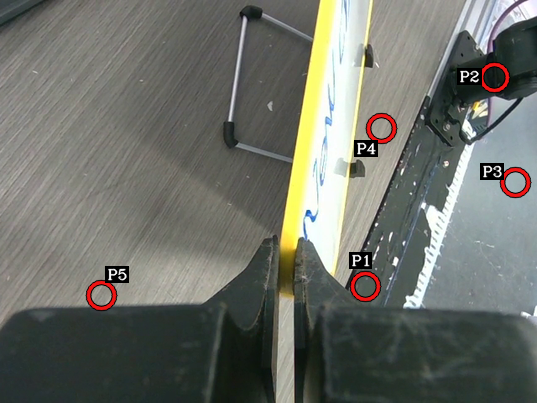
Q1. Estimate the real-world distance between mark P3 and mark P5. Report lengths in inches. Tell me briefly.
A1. Looks like 26.6 in.

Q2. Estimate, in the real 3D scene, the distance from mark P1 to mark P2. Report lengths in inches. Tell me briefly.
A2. 13.2 in or so.

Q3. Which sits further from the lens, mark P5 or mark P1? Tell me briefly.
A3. Mark P1, I'd say.

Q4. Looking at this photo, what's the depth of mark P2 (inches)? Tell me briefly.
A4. 18.7 in or so.

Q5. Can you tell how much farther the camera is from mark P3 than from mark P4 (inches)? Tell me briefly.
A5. 6.0 in behind.

